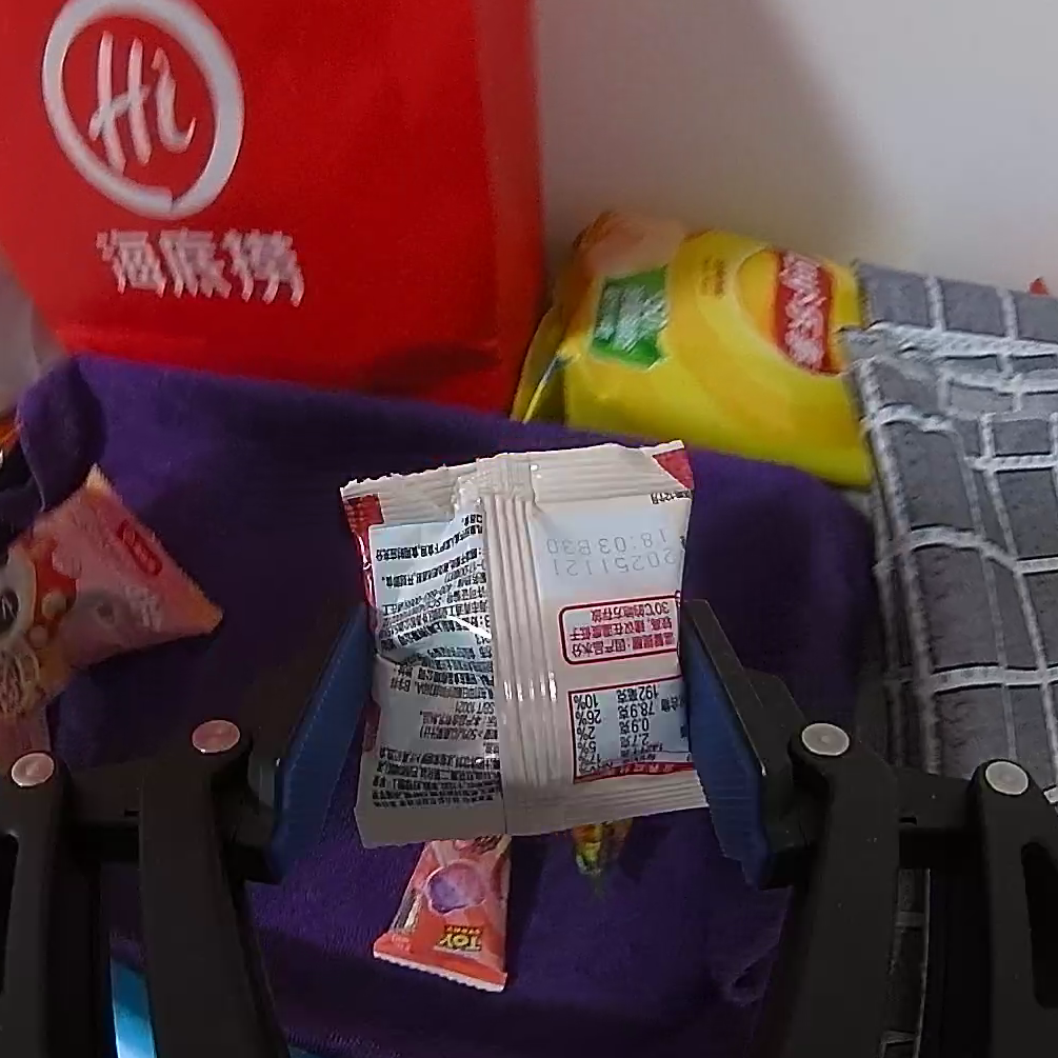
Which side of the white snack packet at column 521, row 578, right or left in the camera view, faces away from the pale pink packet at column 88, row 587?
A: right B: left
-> A: right
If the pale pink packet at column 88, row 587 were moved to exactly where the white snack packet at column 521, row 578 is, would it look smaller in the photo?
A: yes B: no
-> B: no
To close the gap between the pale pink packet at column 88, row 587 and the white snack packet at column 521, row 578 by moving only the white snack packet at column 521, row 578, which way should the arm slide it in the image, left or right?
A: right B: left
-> B: left
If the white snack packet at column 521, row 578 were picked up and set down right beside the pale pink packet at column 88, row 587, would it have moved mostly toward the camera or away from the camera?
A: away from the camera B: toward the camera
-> A: away from the camera
